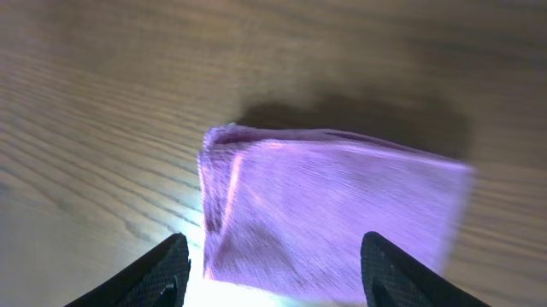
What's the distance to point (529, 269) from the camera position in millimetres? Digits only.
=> 173
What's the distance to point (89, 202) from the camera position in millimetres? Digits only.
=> 257
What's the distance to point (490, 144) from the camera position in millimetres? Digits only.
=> 173
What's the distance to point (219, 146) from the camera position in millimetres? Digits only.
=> 165
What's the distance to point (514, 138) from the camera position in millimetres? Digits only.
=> 170
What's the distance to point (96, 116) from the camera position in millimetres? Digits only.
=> 247
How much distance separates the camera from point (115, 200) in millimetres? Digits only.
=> 249
